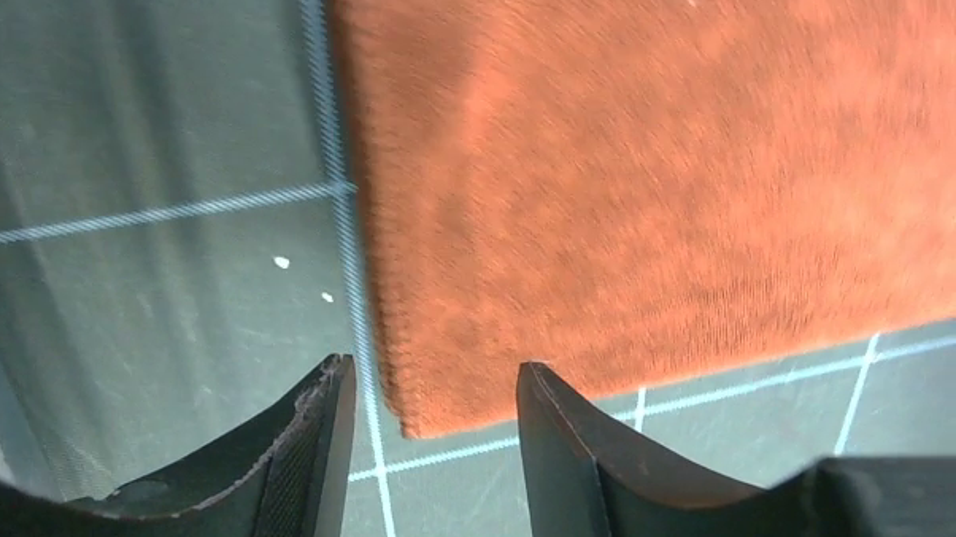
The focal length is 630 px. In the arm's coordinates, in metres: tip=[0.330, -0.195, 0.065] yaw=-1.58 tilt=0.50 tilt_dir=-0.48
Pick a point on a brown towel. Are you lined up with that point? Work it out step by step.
Brown towel: pixel (655, 153)
Where the gripper would land: (406, 308)
Error right in the image ≈ 0.075 m
Error up in the image ≈ 0.042 m
Image right, in the arm's axes = (cos(yaw), sin(yaw)) = (cos(-1.58), sin(-1.58)) = (-0.009, -1.000)
Image up, in the arm's axes = (-sin(yaw), cos(yaw)) = (1.000, -0.009)
Move = error right × image right + error up × image up = 0.075 × (-0.009, -1.000) + 0.042 × (1.000, -0.009) = (0.041, -0.075) m
Target = tip + move = (0.330, -0.195) + (0.041, -0.075) = (0.371, -0.270) m
Distance to move = √(0.041² + (-0.075)²) = 0.085 m
Lined up (within 0.02 m)? 0.085 ≥ 0.02, so no
